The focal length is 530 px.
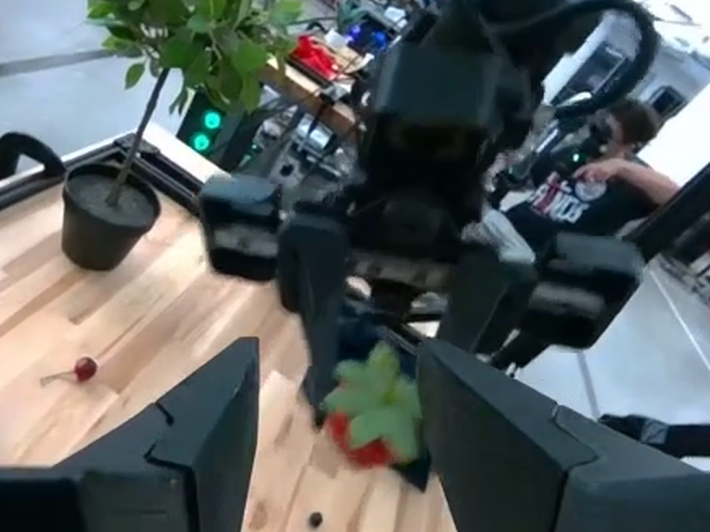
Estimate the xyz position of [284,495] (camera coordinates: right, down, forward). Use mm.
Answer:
(-80, 257, 580)

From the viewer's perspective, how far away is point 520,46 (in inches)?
9.16

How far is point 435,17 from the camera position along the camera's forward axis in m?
0.248

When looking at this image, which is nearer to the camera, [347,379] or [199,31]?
[347,379]

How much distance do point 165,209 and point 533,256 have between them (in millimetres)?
731

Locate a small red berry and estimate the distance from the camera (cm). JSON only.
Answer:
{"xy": [85, 368], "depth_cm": 52.7}

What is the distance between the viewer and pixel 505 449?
7.3 cm

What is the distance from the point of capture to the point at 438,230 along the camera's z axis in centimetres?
22.4

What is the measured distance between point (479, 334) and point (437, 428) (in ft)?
0.365

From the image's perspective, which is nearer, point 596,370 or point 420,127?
point 420,127

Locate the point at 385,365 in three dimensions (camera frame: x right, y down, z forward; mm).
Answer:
(10, 34, 182)

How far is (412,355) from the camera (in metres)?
0.904

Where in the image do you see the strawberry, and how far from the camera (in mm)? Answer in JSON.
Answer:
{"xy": [370, 418], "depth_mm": 170}

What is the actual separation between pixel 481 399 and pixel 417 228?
14.7 centimetres

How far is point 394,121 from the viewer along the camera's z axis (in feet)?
0.632

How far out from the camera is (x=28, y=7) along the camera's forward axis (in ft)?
9.622

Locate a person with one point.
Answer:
(606, 155)

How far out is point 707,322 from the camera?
221.85 inches

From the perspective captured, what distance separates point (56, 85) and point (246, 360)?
9.758 ft

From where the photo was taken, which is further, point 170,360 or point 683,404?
point 683,404
